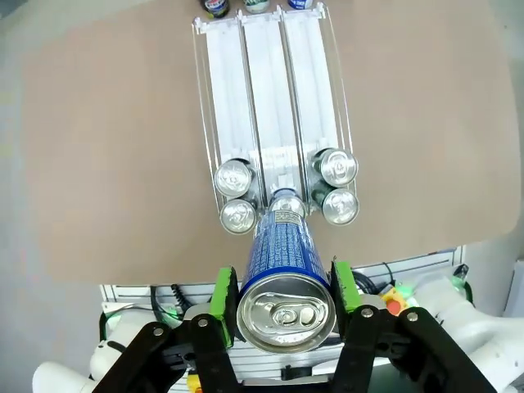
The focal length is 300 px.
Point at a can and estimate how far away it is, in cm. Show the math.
Location: (337, 202)
Edge pixels: (328, 222), (339, 188)
Size in the image = √((339 − 328)² + (222 − 188)²) = 36 px
Actual size ≈ 4.8 cm
Depth = focal length × actual size / size in the image = 300 × 4.8 / 36 = 40.0 cm
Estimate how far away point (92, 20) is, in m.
0.499
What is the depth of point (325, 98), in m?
0.504
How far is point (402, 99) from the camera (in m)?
0.503
